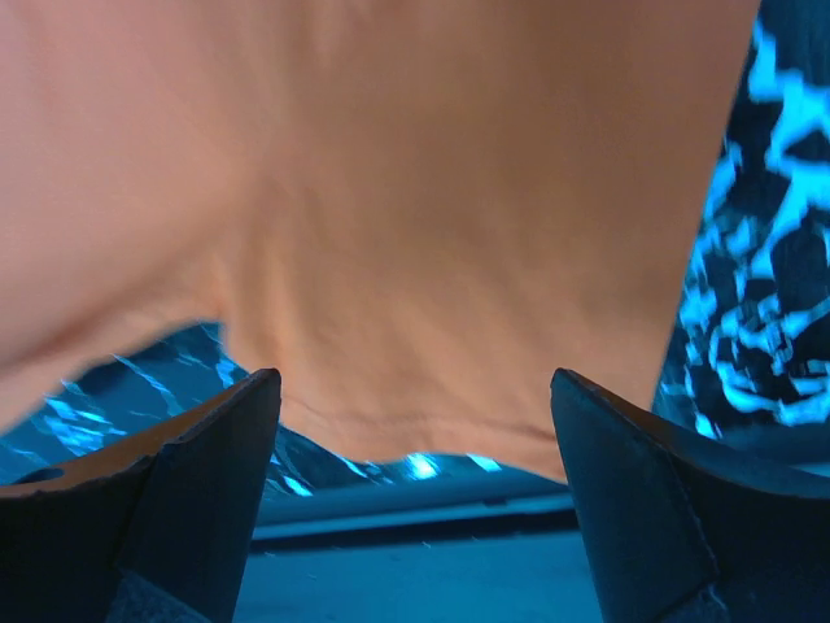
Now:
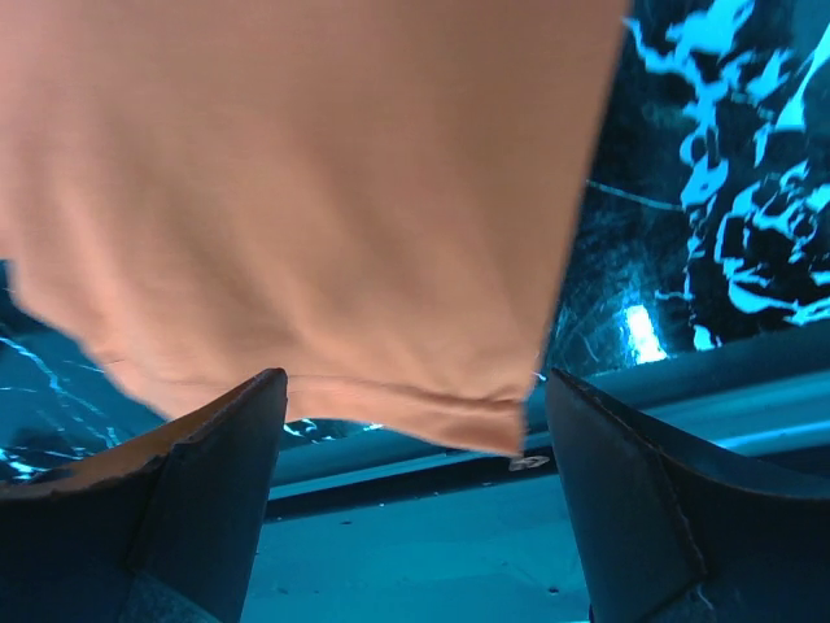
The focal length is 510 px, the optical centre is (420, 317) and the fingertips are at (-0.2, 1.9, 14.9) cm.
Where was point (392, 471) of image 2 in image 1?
[437, 516]
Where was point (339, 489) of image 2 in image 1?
[392, 528]
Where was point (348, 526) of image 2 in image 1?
[396, 562]
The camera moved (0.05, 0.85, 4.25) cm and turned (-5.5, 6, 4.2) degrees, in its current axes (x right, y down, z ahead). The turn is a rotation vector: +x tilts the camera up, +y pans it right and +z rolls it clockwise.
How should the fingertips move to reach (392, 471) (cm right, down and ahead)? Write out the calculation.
Match in image 1: (437, 516)
Lens distortion: small
Corrected for the turn = (437, 516) rotated by (5.5, -6, -4.2) degrees = (396, 462)
Shift in y = 462 - 471 = -9 px, too small to triangulate
Depth ≈ 21.1 cm
Right of the camera = (x - centre x) × depth / focal length = (392 - 420) × 21.1 / 510 = -1.2 cm
Down from the camera = (y - centre y) × depth / focal length = (471 - 317) × 21.1 / 510 = 6.4 cm
Offset = (right, down, depth) - fingertips = (-1.2, 6.4, 21.1) - (-0.2, 1.9, 14.9) = (-1.0, 4.5, 6.2) cm
Between the fingers? no
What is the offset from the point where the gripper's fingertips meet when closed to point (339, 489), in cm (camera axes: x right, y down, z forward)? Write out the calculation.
Match in image 1: (392, 528)
Lens distortion: small
Corrected for the turn = (392, 528) rotated by (5.5, -6, -4.2) degrees = (353, 478)
Shift in x = 353 - 339 = 14 px
Pixels from centre = 353 - 420 = -67 px
Depth = (focal length × move right - pixels from centre × move ahead) / shift = (510 × 0.05 - (-67) × 4.25) / 14 = (25.5 - (-284.75)) / 14 = 310.25 / 14 = 22.2 cm
Right of the camera = (x - centre x) × depth / focal length = (339 - 420) × 22.2 / 510 = -3.5 cm
Down from the camera = (y - centre y) × depth / focal length = (489 - 317) × 22.2 / 510 = 7.5 cm
Offset = (right, down, depth) - fingertips = (-3.5, 7.5, 22.2) - (-0.2, 1.9, 14.9) = (-3.3, 5.6, 7.3) cm
Between the fingers? no
